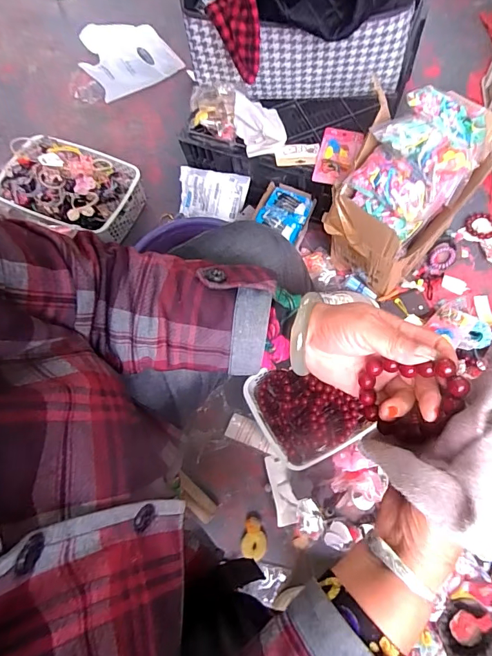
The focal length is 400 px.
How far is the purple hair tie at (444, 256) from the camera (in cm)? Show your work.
Edges: (442, 243), (442, 272)
Physical span ≈ 6.6 cm
Span in the image = 272 - 243 = 29 px
Distance from the camera = focal length · physical span / span in the image = 400 · 6.6 / 29 = 91.0 cm
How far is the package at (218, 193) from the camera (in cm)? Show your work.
Edges: (180, 193), (247, 193)
Physical span ≈ 14.8 cm
Span in the image = 247 - 180 = 67 px
Distance from the camera = focal length · physical span / span in the image = 400 · 14.8 / 67 = 88.4 cm
